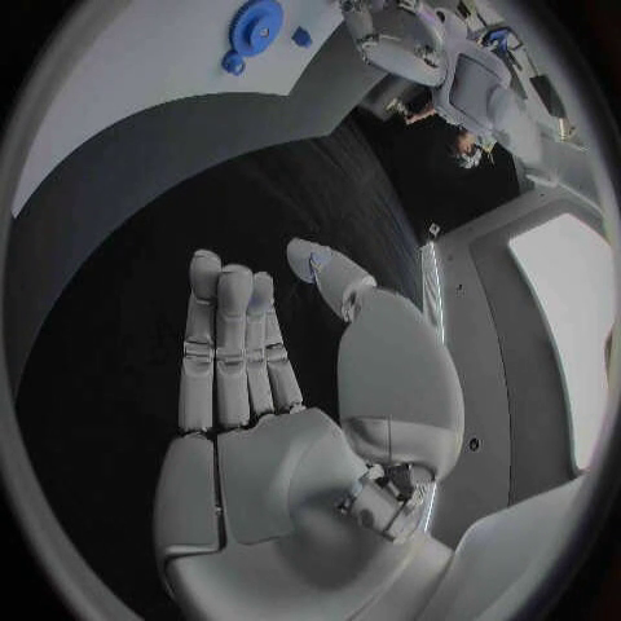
The point at (194,150) lies at roughly 19.4 cm from the camera.
The point at (220,133) lies at roughly 21.0 cm from the camera.
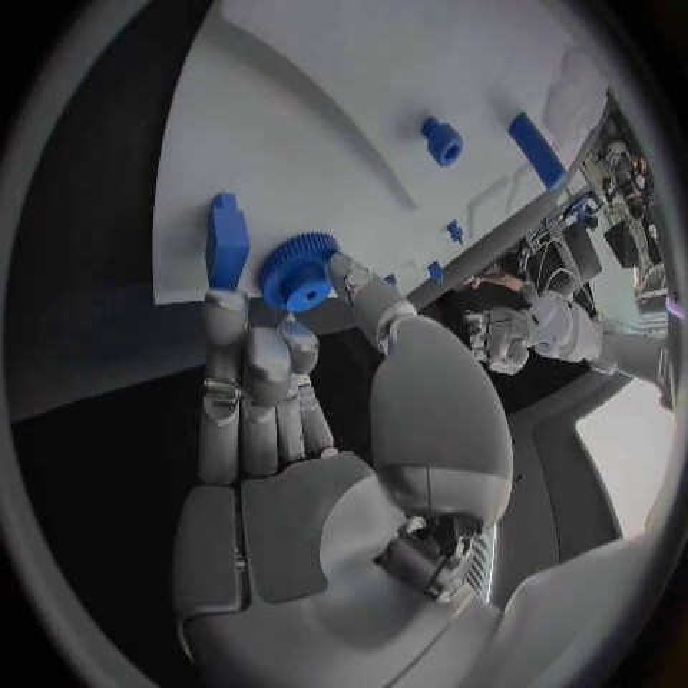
The small blue block near (228,238) lies at roughly 5.6 cm from the camera.
The point at (330,195) lies at roughly 9.1 cm from the camera.
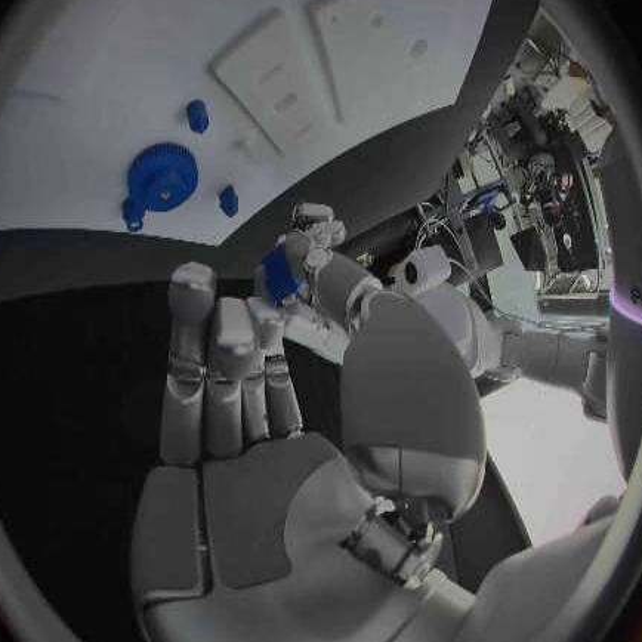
The point at (392,188) lies at roughly 38.7 cm from the camera.
The blue gear near (154,181) lies at roughly 10.4 cm from the camera.
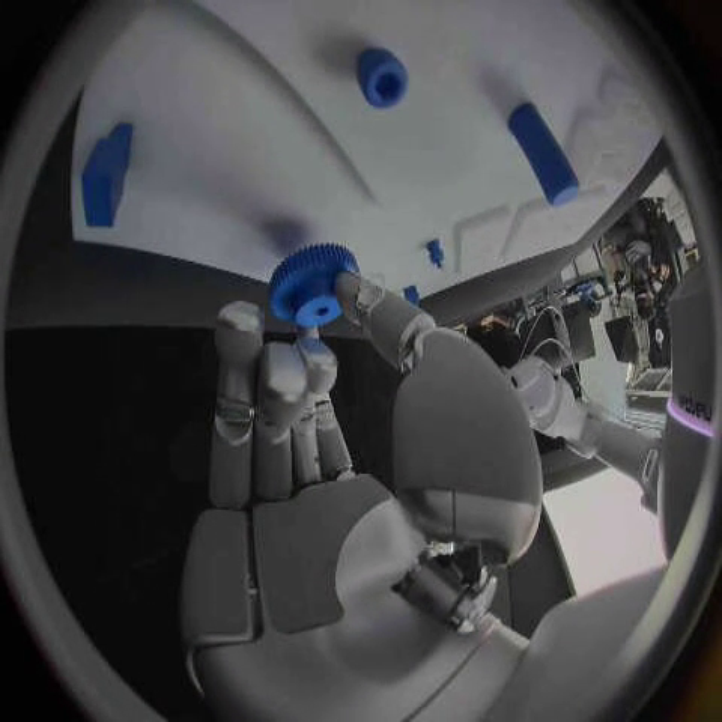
The point at (464,241) lies at roughly 16.4 cm from the camera.
The point at (372,215) lies at roughly 12.6 cm from the camera.
